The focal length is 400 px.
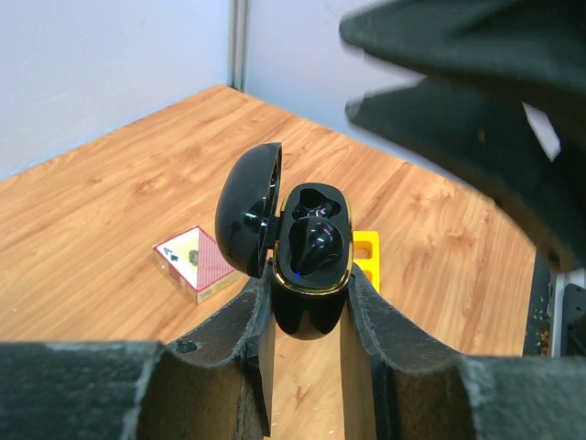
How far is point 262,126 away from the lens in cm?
77.5

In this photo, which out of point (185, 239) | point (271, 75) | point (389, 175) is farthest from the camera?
point (271, 75)

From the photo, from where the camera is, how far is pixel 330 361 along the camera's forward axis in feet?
1.390

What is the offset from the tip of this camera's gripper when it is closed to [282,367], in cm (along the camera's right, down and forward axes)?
(-1.8, 13.5, 26.4)

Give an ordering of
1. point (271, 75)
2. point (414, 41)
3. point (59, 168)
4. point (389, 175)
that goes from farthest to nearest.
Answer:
point (271, 75), point (389, 175), point (59, 168), point (414, 41)

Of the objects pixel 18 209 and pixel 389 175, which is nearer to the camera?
pixel 18 209

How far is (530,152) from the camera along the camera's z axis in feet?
0.522

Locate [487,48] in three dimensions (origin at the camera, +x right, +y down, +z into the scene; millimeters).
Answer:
(61, -54, 121)

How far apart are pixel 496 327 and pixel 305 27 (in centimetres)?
64.0

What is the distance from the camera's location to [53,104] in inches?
23.21

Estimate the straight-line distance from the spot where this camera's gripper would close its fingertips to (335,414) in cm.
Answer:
29.1

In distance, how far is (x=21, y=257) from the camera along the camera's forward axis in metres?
0.477

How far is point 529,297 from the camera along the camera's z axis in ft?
1.735

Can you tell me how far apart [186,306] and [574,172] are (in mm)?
400

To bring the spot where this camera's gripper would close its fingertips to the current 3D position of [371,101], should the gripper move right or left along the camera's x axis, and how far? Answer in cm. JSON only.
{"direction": "right", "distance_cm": 3.0}

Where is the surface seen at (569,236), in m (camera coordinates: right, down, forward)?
(0.107, 0.007, 0.146)

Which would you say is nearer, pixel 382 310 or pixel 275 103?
pixel 382 310

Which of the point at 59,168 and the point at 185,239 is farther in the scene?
the point at 59,168

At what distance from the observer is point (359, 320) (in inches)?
3.69

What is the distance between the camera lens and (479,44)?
123 millimetres

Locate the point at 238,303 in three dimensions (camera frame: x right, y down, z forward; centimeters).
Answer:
(-1.4, 2.2, 10.2)

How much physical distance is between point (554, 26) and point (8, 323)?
501 mm

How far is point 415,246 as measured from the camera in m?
0.578

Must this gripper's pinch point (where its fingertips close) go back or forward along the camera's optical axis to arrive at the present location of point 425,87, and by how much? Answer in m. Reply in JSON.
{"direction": "forward", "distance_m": 0.030}

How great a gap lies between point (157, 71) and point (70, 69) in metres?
0.167

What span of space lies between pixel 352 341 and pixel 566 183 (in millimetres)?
117
